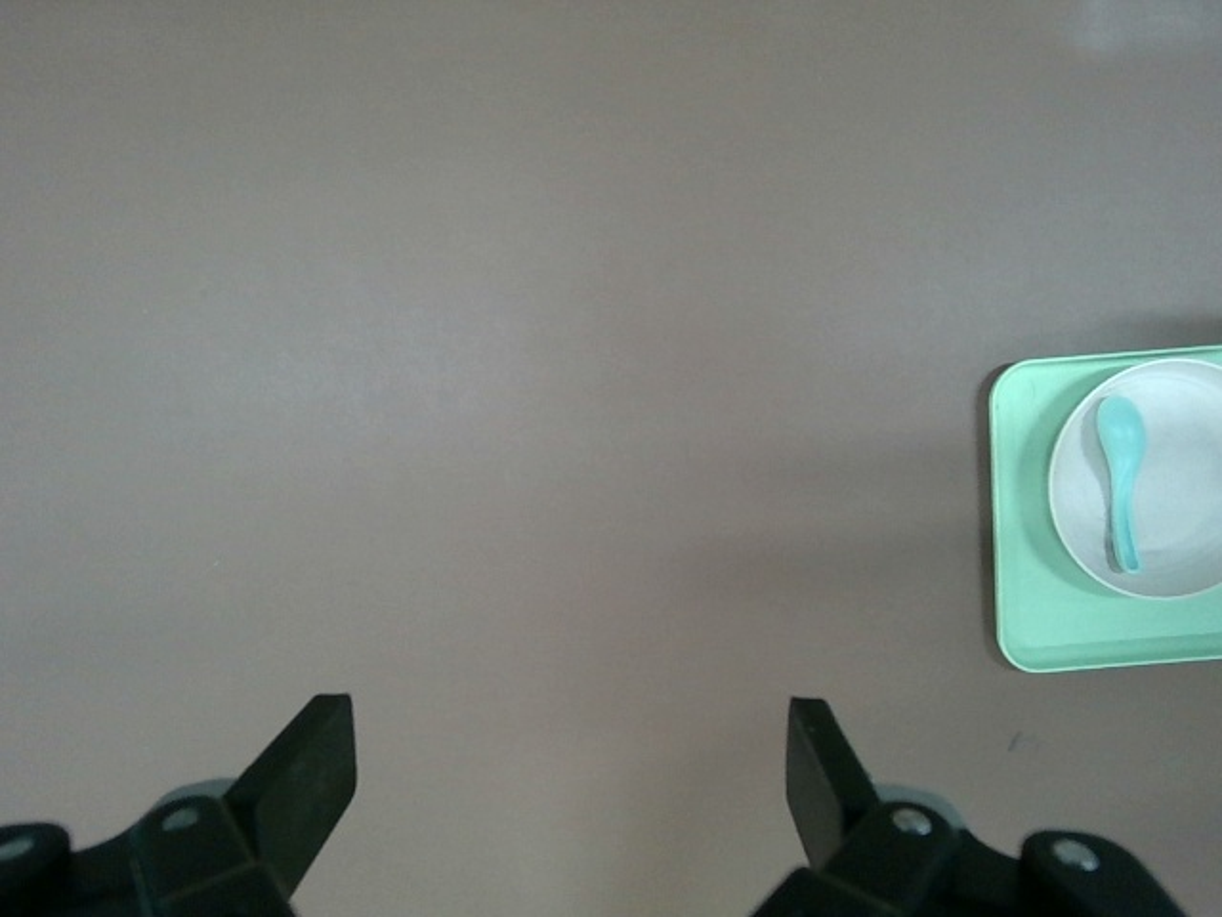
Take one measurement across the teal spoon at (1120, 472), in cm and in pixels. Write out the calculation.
True span ≈ 14.2 cm
Edges: (1120, 396), (1120, 568)
Span in pixels = 568 - 396 = 172 px
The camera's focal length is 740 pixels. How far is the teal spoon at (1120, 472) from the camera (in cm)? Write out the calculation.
Depth = focal length × true span / span in pixels = 740 × 14.2 / 172 = 61.1 cm
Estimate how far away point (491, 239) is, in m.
0.607
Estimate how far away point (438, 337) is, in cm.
61.3
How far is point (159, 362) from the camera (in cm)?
61.3
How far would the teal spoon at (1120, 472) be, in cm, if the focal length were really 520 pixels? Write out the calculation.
Depth = focal length × true span / span in pixels = 520 × 14.2 / 172 = 42.9 cm
